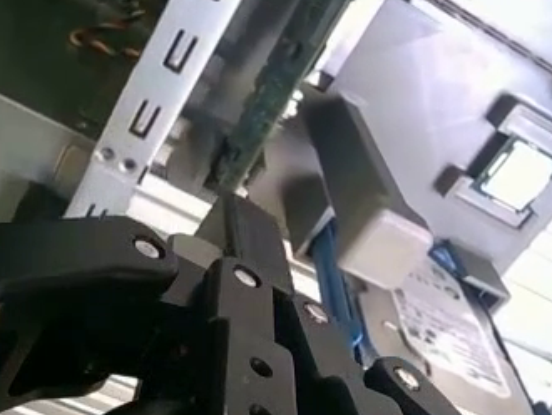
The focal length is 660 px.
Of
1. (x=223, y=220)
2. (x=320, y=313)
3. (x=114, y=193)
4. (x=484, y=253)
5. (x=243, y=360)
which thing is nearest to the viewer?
(x=243, y=360)

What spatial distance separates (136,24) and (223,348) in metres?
0.23

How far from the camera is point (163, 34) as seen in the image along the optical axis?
17.8 cm

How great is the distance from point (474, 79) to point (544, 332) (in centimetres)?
19.6

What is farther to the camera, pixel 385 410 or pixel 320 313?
pixel 320 313

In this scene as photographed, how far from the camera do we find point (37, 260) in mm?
91

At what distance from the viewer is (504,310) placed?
1.466 feet

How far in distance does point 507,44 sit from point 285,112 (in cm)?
13.9

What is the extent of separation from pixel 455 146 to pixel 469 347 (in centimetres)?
11.3

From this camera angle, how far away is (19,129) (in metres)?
0.20

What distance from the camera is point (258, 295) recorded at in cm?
11.5

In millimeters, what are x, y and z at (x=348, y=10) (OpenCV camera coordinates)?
(28, -77, 270)

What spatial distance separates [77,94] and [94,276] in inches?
5.72

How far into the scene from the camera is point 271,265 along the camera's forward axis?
0.14 metres

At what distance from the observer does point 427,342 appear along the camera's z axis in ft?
1.02

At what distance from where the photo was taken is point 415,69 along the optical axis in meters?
0.36

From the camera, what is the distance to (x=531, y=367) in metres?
0.47

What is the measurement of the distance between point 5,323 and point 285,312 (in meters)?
0.05

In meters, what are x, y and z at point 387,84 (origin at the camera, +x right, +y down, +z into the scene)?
(0.058, -0.064, 0.359)

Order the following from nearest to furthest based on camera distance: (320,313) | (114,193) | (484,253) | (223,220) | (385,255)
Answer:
(320,313), (223,220), (114,193), (385,255), (484,253)

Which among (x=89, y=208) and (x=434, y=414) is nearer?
(x=434, y=414)

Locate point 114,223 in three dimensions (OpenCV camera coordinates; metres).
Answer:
(-0.028, 0.003, 0.112)

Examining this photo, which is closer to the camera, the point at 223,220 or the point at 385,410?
the point at 385,410
